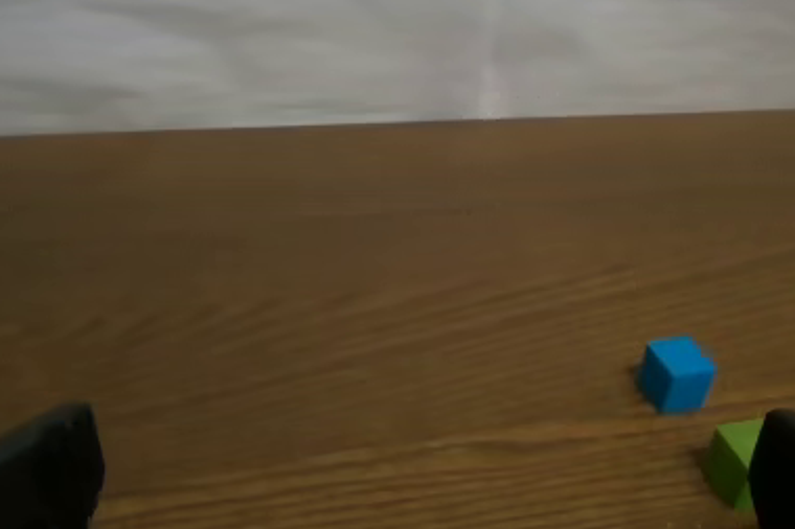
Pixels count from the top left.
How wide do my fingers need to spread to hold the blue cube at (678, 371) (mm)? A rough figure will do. 39 millimeters
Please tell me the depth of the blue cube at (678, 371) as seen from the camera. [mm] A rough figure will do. 340 millimeters
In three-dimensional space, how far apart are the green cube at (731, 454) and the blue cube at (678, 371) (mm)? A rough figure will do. 52 millimeters
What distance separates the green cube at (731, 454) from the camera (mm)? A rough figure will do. 295 millimeters
